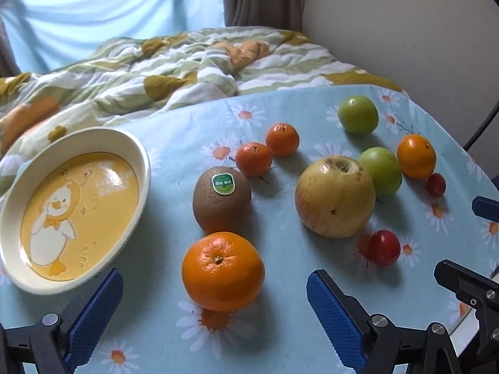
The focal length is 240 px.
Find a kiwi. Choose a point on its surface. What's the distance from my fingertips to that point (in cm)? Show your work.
Where the fingertips would meet: pixel (215, 266), depth ≈ 13.1 cm
Kiwi: pixel (218, 206), depth ≈ 18.8 cm
Ahead = object depth − fingertip depth = 18.8 − 13.1 = 5.7 cm
Right of the fingertips ≈ 0.2 cm
Down from the fingertips ≈ -3.3 cm
Total distance = √(ahead² + right² + down²) = √(5.7² + 0.2² + (-3.3)²) = 6.6 cm
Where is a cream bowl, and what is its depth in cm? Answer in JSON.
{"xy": [120, 143], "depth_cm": 24.8}
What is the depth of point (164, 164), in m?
0.26
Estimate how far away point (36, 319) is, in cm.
16.6
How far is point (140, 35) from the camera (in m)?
1.11
